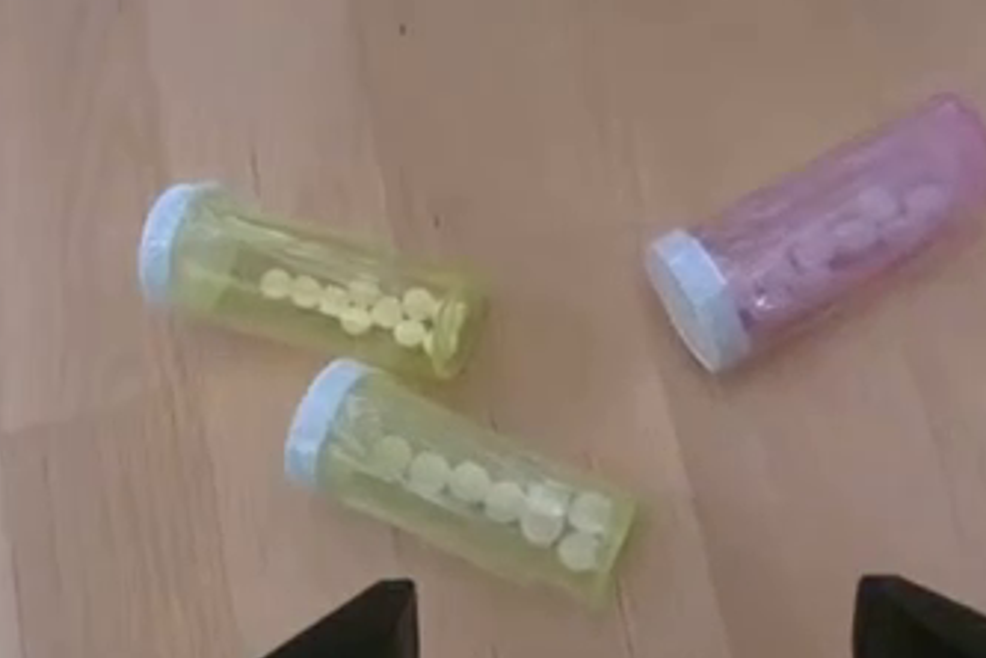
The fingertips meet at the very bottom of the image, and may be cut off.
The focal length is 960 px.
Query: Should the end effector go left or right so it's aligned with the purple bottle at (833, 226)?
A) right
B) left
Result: A)
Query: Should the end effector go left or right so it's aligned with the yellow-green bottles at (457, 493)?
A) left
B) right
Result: A)
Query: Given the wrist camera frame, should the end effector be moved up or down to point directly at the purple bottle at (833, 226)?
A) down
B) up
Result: B)
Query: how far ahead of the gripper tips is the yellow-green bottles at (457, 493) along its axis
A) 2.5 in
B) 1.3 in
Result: A)
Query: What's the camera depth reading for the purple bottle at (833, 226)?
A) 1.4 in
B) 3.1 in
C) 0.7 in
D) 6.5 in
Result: D)
